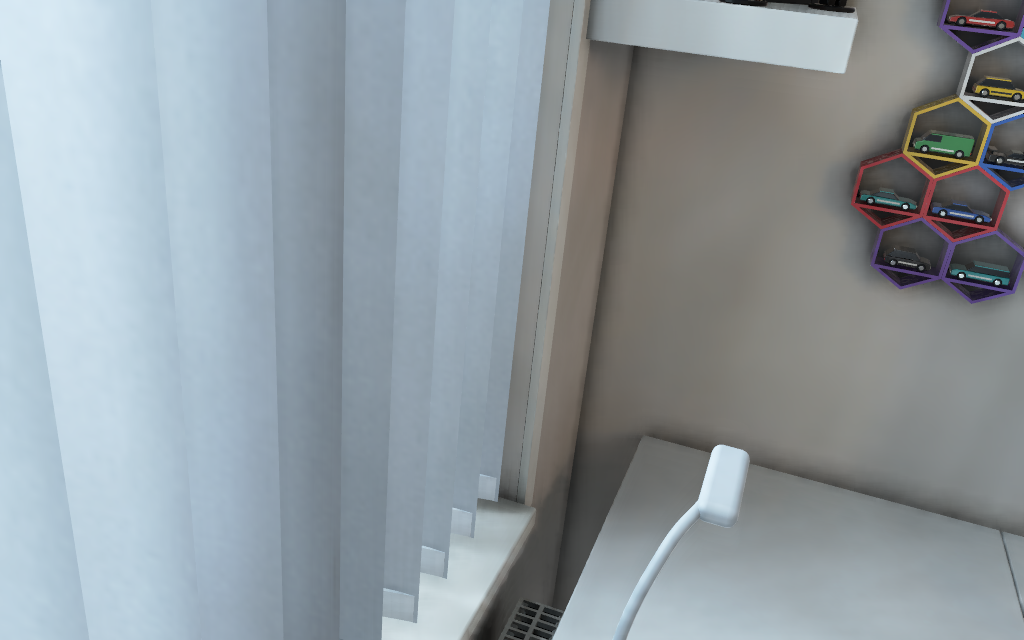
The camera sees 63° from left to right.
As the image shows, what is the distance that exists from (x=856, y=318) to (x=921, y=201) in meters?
0.185

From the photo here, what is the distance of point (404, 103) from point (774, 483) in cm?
86.6

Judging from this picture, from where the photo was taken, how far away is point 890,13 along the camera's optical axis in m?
1.030

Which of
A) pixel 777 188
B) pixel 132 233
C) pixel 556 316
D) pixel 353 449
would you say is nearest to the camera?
pixel 132 233

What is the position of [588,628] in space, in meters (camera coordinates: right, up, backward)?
(0.086, -0.348, -0.949)

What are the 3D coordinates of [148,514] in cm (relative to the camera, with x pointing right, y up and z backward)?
(-19.9, -10.7, -46.1)

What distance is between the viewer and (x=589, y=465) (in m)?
1.422

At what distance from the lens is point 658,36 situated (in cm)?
84.8

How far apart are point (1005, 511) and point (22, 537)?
125.2cm

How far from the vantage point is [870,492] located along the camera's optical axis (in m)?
1.264

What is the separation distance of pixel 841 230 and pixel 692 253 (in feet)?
0.670

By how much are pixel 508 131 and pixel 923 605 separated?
0.775 metres

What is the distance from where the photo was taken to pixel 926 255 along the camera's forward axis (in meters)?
1.116

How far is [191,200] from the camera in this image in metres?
0.465

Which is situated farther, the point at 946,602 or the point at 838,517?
the point at 838,517

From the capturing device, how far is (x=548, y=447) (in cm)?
121.5

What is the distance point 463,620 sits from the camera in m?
0.899

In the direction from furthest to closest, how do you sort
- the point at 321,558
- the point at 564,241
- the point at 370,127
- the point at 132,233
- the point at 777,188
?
1. the point at 777,188
2. the point at 564,241
3. the point at 321,558
4. the point at 370,127
5. the point at 132,233

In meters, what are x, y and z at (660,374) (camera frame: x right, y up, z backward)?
(0.232, -0.085, -1.314)

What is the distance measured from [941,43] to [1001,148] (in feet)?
0.494

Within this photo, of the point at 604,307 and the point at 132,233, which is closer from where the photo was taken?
the point at 132,233

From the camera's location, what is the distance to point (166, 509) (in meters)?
0.454
